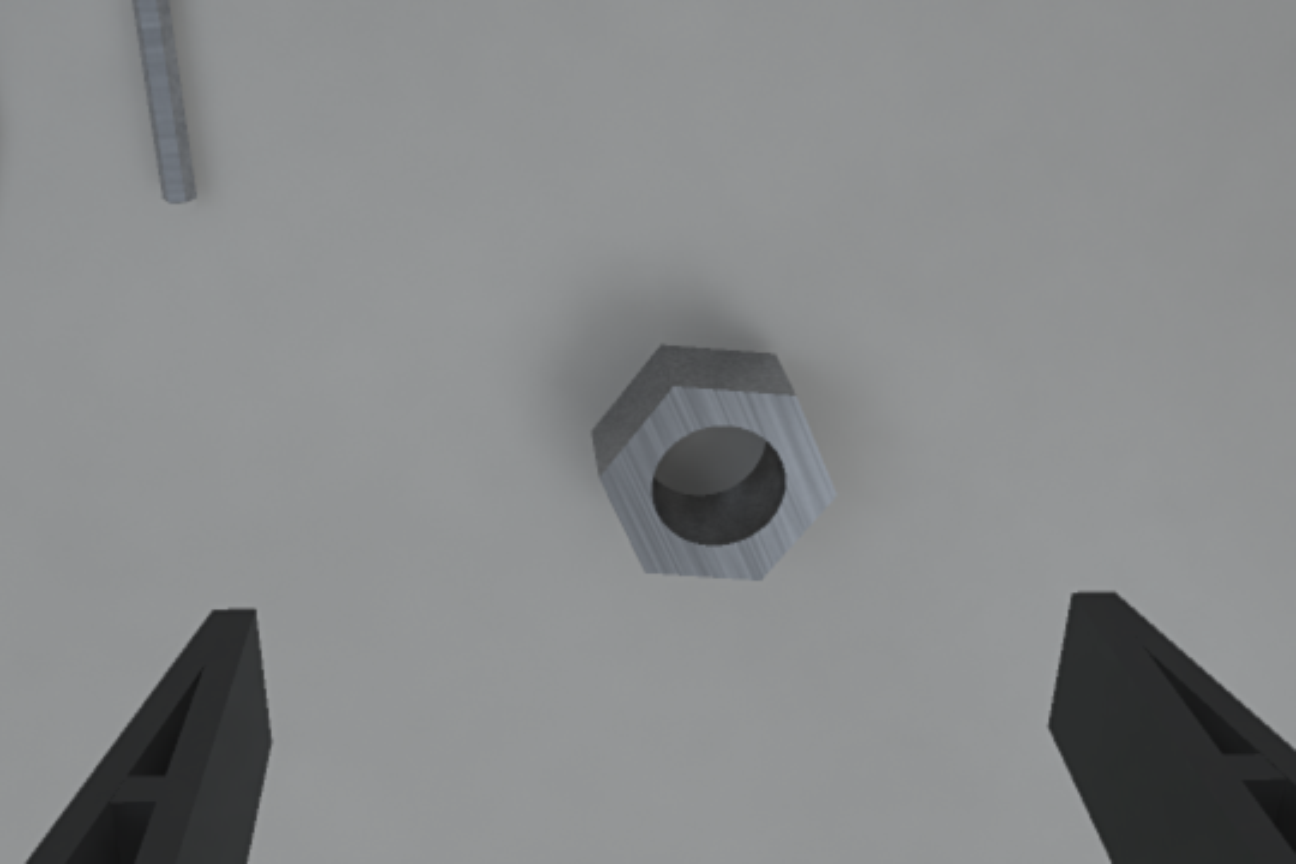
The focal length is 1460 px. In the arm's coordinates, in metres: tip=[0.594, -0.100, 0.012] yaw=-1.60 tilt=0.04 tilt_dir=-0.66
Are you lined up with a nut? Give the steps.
Nut: pixel (733, 514)
Spot straight below the gripper: (590, 319)
Gap right in the image ≈ 0.022 m
Gap up in the image ≈ -0.031 m
Image right, in the arm's axes = (cos(yaw), sin(yaw)) = (cos(-1.60), sin(-1.60)) = (-0.029, -1.000)
Image up, in the arm's axes = (-sin(yaw), cos(yaw)) = (1.000, -0.029)
Move = gap right × image right + gap up × image up = 0.022 × (-0.029, -1.000) + (-0.031) × (1.000, -0.029) = (-0.032, -0.021) m
Target = tip + move = (0.594, -0.100) + (-0.032, -0.021) = (0.562, -0.121) m
Length of the move = √((-0.032)² + (-0.021)²) = 0.038 m
Lined up (within 0.02 m)? 0.038 ≥ 0.02, so no
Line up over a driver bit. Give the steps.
Driver bit: pixel (164, 99)
Spot straight below the gripper: (590, 319)
Gap right in the image ≈ -0.061 m
Gap up in the image ≈ 0.037 m
Image right, in the arm's axes = (cos(yaw), sin(yaw)) = (cos(-1.60), sin(-1.60)) = (-0.029, -1.000)
Image up, in the arm's axes = (-sin(yaw), cos(yaw)) = (1.000, -0.029)
Move = gap right × image right + gap up × image up = -0.061 × (-0.029, -1.000) + 0.037 × (1.000, -0.029) = (0.039, 0.060) m
Target = tip + move = (0.594, -0.100) + (0.039, 0.060) = (0.633, -0.040) m
Length of the move = √(0.039² + 0.060²) = 0.072 m
Lined up already (within 0.02 m)? 0.072 ≥ 0.02, so no
